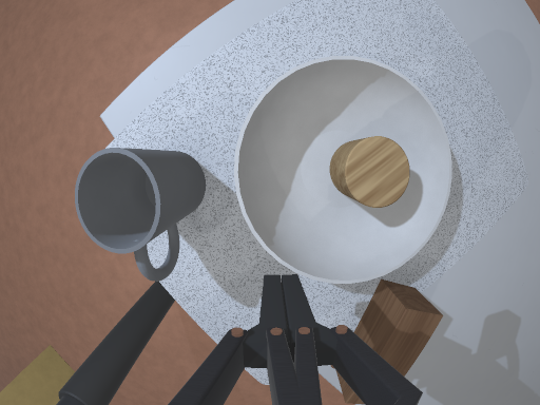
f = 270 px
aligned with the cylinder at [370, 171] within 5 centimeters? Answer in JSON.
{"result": false}

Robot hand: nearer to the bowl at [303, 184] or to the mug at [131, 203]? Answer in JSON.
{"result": "bowl"}

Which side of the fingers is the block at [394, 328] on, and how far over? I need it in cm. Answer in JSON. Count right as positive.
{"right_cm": 10.5}

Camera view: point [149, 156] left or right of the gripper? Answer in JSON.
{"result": "left"}

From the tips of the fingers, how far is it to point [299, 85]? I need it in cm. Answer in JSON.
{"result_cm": 15.2}

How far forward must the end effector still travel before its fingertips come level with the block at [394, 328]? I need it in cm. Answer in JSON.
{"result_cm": 3.5}

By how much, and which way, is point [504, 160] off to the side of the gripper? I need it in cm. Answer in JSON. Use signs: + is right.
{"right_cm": 28.5}

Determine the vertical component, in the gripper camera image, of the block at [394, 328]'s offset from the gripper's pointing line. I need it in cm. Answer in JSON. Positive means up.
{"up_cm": -6.9}

